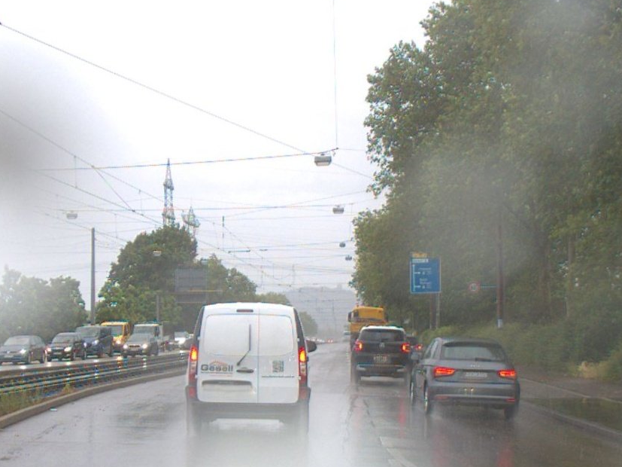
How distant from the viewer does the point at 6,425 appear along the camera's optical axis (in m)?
16.5

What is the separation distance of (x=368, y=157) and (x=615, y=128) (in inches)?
1115

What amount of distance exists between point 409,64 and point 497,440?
36228 millimetres

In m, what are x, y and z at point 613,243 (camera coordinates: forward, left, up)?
(30.92, -7.47, -0.27)

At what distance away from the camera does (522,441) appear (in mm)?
21415

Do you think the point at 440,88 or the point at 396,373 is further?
the point at 440,88

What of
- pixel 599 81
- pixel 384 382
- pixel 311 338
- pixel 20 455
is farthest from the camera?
pixel 384 382

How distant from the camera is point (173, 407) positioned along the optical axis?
16017 millimetres

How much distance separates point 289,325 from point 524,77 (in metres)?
16.3

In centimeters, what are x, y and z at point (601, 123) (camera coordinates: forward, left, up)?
(2919, -674, 240)

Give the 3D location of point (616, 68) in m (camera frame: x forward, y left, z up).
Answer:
(29.84, -7.22, 3.70)

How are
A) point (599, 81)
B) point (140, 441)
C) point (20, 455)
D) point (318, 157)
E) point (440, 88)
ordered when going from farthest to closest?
point (440, 88) → point (318, 157) → point (599, 81) → point (140, 441) → point (20, 455)

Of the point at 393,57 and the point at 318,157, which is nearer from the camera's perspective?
the point at 318,157

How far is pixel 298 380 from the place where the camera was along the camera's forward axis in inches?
637

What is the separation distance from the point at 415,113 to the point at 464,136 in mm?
2502

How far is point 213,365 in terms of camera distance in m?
16.2

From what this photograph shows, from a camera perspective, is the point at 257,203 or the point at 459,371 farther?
the point at 459,371

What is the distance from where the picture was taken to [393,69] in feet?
185

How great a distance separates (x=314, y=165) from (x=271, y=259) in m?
31.8

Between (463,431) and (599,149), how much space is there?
401 inches

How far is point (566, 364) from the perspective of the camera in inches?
1719

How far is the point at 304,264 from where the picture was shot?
16.3 metres

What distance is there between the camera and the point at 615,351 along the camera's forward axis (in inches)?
1411
